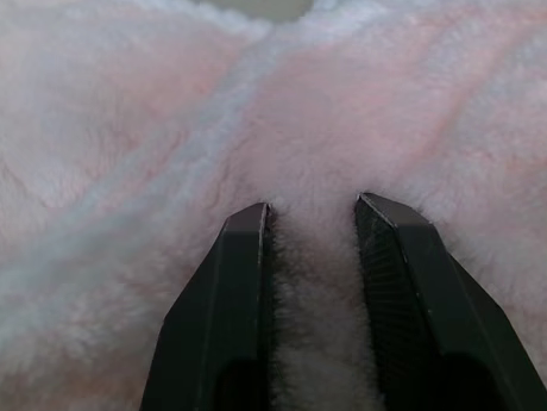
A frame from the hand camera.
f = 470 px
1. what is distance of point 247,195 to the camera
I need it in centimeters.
9.4 cm
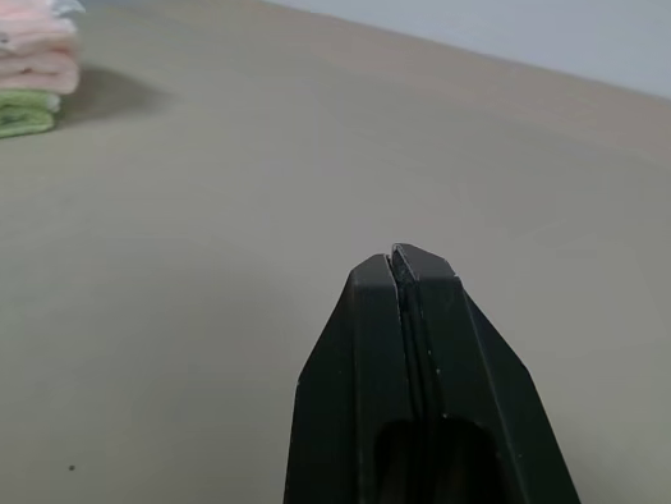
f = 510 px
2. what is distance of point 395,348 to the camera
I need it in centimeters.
6.7 cm
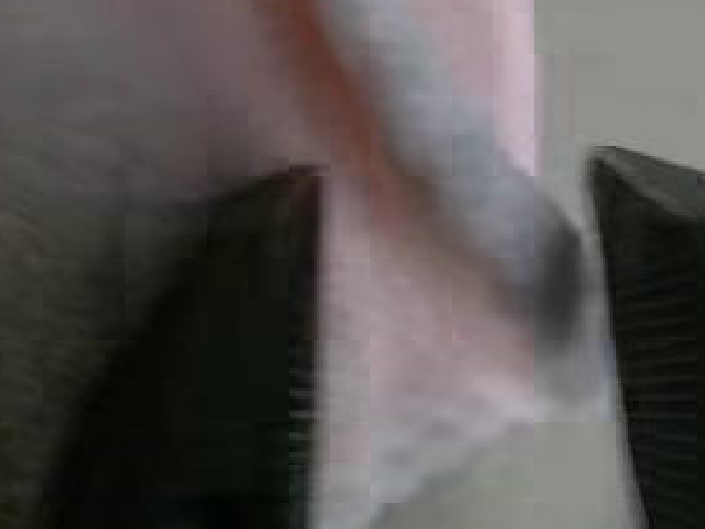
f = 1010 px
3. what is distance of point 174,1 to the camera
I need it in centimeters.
8.2 cm
